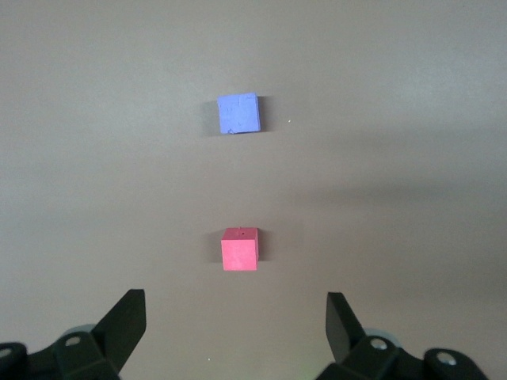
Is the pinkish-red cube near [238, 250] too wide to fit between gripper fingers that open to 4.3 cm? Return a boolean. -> true
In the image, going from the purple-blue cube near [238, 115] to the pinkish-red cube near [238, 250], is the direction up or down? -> down
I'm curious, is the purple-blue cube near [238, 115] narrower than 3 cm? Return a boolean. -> false
